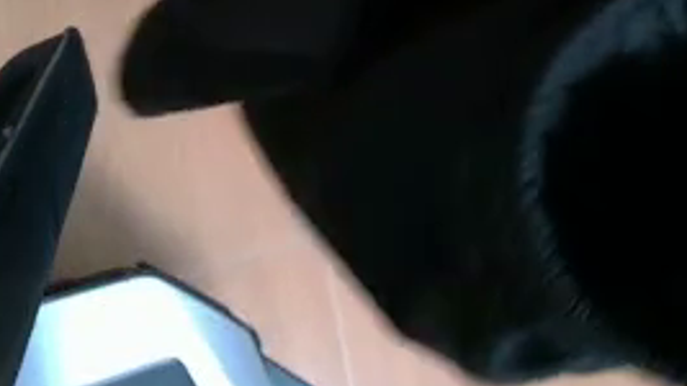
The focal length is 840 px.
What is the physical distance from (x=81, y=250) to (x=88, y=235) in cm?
2.2

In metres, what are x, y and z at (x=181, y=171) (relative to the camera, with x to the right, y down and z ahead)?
(-0.230, -0.034, 1.209)

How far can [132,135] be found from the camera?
1168 millimetres

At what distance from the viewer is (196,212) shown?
122.2 cm

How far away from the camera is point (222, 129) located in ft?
4.039

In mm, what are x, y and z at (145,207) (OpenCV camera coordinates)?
(-275, 17, 1185)

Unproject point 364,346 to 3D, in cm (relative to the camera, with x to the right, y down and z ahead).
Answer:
(3.2, 23.4, 135.4)

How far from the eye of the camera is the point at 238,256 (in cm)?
125.3

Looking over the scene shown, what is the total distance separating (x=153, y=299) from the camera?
923mm

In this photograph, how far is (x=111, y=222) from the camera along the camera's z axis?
116.0 centimetres

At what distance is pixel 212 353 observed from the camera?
95.4 cm

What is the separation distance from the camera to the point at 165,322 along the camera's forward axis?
36.69 inches

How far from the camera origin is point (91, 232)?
1147 millimetres
